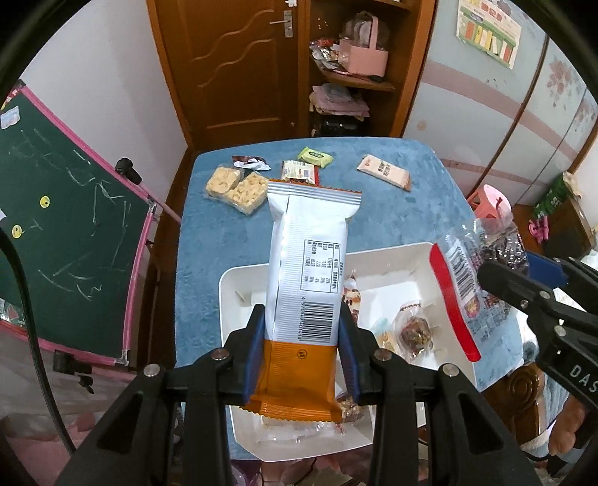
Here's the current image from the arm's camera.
which is deeper pixel (437, 169) or pixel (278, 414)
=> Pixel (437, 169)
how far pixel (250, 390) from pixel (212, 121)
=> 176.1 centimeters
Tell me the distance from the viewpoint to pixel (250, 390).
=> 7.0 centimeters
